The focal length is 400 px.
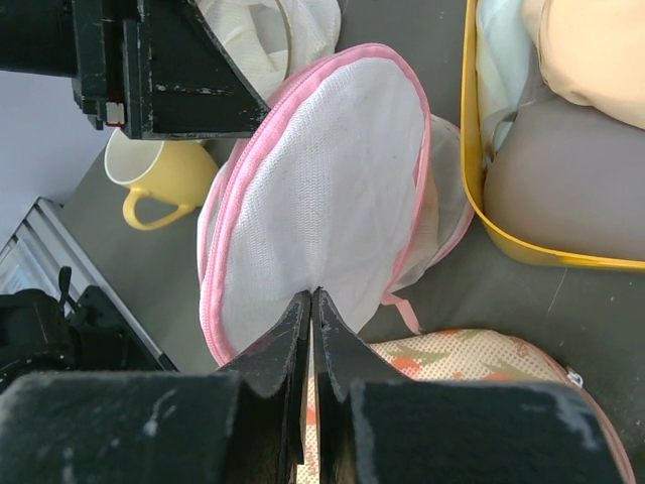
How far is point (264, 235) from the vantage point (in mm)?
127

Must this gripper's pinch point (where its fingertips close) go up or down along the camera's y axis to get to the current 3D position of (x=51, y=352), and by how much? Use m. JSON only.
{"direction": "down", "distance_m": 0.073}

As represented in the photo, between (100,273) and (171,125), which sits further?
(100,273)

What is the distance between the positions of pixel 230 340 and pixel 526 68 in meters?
0.277

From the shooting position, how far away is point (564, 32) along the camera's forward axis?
234 mm

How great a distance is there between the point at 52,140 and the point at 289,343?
64.0cm

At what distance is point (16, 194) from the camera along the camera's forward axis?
57.8 centimetres

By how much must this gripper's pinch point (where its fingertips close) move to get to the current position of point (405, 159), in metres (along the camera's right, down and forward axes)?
(0.039, -0.057, 0.020)

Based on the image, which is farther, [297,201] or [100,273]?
[100,273]

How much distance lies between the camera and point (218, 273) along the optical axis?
0.400 feet

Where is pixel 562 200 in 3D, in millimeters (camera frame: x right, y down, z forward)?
(142, -27, 231)

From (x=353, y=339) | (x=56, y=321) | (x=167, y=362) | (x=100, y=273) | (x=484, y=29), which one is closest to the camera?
(x=353, y=339)

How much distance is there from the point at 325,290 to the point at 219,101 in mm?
120

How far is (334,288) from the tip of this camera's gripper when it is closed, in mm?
16

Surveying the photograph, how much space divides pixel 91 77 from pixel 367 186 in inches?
5.00

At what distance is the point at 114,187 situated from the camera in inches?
21.39

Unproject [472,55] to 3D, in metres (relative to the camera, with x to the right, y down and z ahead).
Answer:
(0.099, -0.126, 0.260)

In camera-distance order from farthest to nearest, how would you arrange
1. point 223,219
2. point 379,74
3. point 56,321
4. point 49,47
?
1. point 56,321
2. point 49,47
3. point 379,74
4. point 223,219

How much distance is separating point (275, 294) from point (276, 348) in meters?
0.050

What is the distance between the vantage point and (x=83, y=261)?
0.529 m

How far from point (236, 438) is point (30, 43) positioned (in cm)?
20.4

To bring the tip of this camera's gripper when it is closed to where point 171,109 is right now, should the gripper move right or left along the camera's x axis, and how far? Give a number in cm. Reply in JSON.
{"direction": "left", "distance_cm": 6.9}

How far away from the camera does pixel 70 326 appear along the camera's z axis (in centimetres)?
40.3

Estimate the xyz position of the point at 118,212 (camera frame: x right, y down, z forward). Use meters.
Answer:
(-0.274, -0.045, 0.528)

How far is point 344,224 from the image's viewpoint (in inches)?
5.92

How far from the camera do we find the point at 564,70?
23.4cm

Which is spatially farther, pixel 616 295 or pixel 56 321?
pixel 56 321
